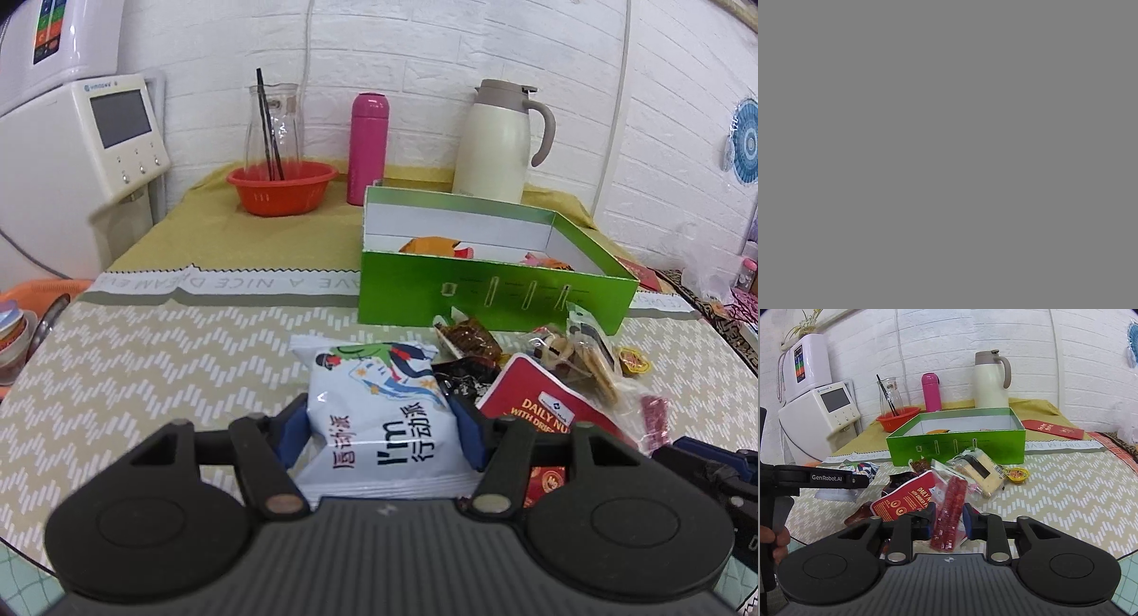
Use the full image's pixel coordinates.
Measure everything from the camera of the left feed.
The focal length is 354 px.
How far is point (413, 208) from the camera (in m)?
0.460
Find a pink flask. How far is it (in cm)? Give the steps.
Location: (368, 146)
Edge pixels: (348, 147), (386, 150)
Apparent span = √((386 − 348)² + (150 − 147)²) = 38 px
True span ≈ 6.3 cm
Depth = focal length × true span / apparent span = 354 × 6.3 / 38 = 58.7 cm
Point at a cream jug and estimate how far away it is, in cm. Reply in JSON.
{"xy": [497, 141], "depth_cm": 53.1}
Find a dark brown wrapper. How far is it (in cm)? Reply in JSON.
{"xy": [468, 339], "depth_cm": 26.4}
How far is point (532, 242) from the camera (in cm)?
49.2
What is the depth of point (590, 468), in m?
0.067
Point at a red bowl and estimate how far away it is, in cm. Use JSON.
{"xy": [283, 187], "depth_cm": 47.7}
